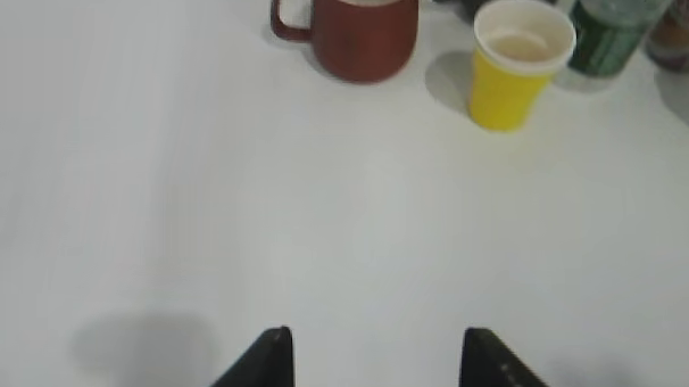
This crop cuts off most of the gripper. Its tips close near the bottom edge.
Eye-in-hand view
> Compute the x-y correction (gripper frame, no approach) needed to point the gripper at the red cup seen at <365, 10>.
0.4 centimeters left; 7.1 centimeters up
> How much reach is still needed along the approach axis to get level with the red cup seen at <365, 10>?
33.4 centimeters
